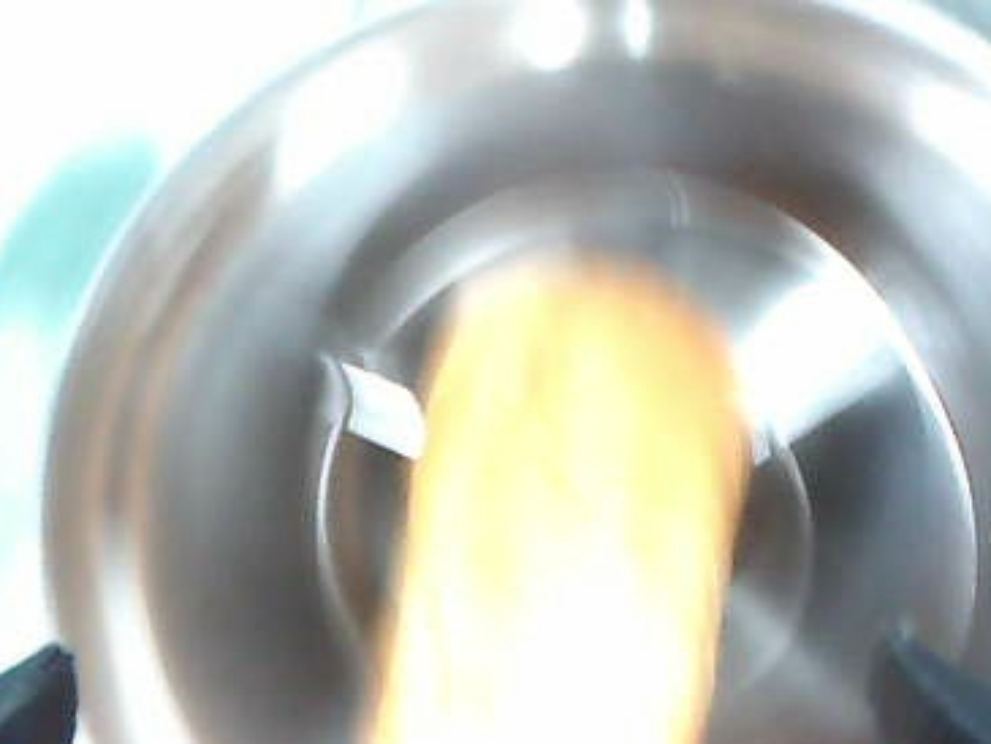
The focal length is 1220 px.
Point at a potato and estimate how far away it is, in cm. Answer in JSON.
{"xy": [555, 582], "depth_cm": 16.6}
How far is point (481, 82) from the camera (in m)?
0.180
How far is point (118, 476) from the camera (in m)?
0.170
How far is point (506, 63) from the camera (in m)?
0.178
